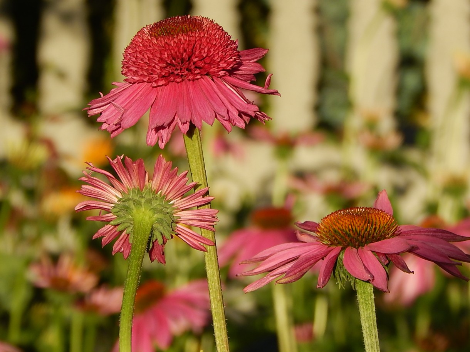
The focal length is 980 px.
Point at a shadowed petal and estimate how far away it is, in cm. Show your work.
Position in the image: (356, 264)
Edge pixels: (345, 250), (367, 281)
Size in pixels = sqrt((367 - 345)**2 + (281 - 250)**2) = 38 px
Physical size ~ 1.5 cm
Depth = focal length * physical size / size in pixels = 980 * 1.5 / 38 = 38.7 cm
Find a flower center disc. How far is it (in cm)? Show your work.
Position in the image: (180, 51)
Edge pixels: (123, 60), (237, 44)
Size in pixels = sqrt((237 - 123)**2 + (60 - 44)**2) = 115 px
Physical size ~ 4.8 cm
Depth = focal length * physical size / size in pixels = 980 * 4.8 / 115 = 40.9 cm
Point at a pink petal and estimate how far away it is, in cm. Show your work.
Position in the image: (390, 246)
Edge pixels: (364, 247), (412, 245)
Size in pixels = sqrt((412 - 364)**2 + (247 - 245)**2) = 48 px
Physical size ~ 1.9 cm
Depth = focal length * physical size / size in pixels = 980 * 1.9 / 48 = 38.8 cm
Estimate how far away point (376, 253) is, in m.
0.404
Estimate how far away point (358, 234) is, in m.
0.412
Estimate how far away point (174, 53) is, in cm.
40.3
